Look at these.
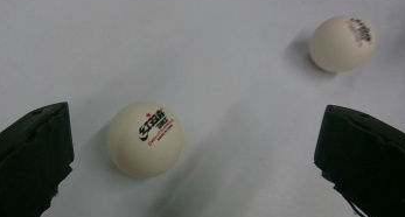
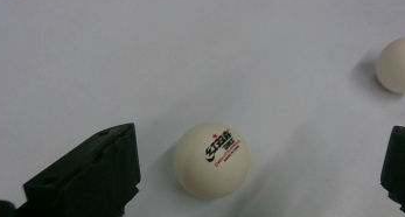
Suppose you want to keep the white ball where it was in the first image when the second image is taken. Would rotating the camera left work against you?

yes

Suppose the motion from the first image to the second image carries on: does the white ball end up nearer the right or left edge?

right

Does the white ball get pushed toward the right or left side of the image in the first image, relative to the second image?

left

